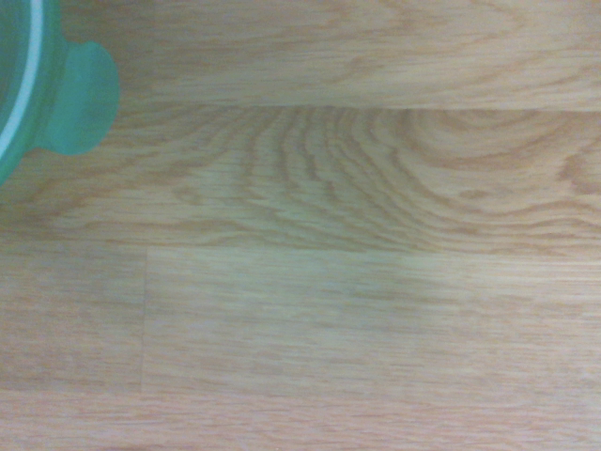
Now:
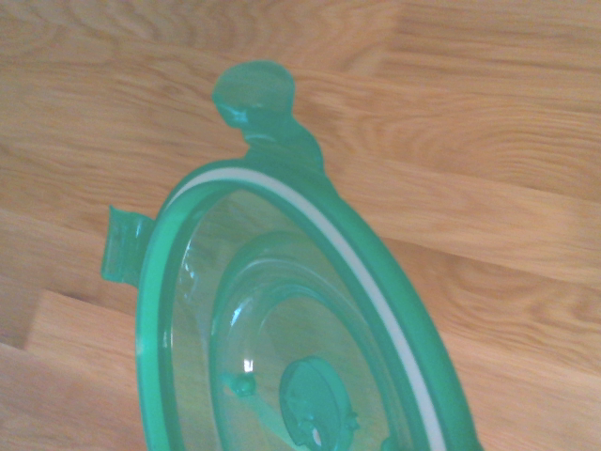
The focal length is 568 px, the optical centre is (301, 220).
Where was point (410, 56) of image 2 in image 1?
out of view
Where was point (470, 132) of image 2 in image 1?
out of view
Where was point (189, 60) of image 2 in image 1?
out of view
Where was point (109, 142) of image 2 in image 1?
out of view
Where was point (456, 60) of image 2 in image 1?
out of view
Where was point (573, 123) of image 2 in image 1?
out of view
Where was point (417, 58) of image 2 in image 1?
out of view
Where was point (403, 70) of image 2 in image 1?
out of view
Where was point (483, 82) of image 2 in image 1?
out of view
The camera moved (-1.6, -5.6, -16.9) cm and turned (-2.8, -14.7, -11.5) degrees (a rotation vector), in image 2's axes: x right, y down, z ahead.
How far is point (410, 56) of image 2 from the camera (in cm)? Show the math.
In image 1: out of view, so can't triangulate
Estimated depth ≈ 34.6 cm
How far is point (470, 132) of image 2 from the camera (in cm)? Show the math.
In image 1: out of view, so can't triangulate
Estimated depth ≈ 33.4 cm
